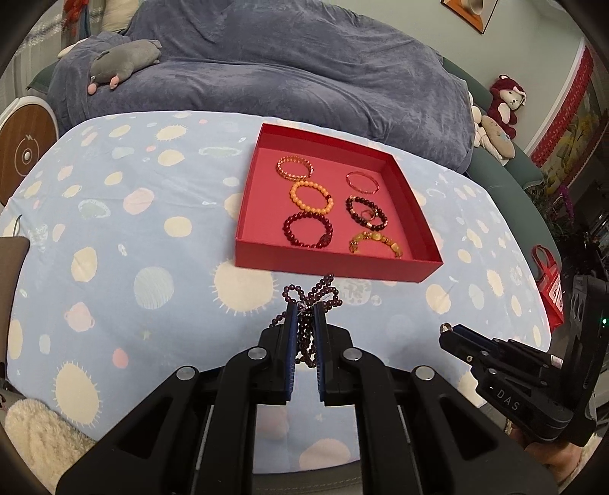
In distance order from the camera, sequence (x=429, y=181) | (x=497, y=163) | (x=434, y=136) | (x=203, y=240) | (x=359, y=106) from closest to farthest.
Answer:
(x=203, y=240), (x=429, y=181), (x=359, y=106), (x=434, y=136), (x=497, y=163)

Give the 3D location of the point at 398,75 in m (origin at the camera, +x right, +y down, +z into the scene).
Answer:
(0.544, -0.995, 1.006)

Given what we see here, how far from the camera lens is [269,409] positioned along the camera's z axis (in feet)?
0.54

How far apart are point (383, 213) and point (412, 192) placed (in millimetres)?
58

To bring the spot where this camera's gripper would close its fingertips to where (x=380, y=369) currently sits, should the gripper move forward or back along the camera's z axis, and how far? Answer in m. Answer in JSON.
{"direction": "back", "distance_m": 0.066}

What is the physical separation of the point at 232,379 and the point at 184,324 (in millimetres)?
159

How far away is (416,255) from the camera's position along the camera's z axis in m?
0.30

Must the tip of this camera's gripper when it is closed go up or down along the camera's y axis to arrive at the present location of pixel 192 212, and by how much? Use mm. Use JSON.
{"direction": "up", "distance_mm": 78}

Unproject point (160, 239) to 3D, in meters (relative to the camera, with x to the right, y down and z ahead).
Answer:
(-0.162, -0.009, 0.229)

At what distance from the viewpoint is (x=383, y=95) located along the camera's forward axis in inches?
40.23

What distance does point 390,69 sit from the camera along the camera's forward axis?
3.277 feet

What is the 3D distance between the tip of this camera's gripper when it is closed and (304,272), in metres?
0.12

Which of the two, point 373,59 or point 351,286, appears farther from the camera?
point 373,59

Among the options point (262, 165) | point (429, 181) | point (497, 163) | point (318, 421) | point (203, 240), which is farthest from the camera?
point (497, 163)

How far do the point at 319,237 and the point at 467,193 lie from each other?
0.52m

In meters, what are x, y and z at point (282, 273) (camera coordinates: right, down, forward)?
(-0.023, 0.027, 0.248)

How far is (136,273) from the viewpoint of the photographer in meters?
0.20

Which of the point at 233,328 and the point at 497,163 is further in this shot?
the point at 497,163

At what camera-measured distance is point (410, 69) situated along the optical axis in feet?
3.31

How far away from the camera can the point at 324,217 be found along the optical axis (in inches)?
12.00

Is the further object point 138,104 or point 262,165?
point 138,104

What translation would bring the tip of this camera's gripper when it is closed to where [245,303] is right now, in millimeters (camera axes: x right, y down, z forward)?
(-57, 20, 87)

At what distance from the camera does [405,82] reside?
1.01 m

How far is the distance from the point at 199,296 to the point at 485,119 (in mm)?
2183

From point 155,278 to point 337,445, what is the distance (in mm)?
237

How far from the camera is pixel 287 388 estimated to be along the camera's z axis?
62 millimetres

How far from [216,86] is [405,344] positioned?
97.2 cm
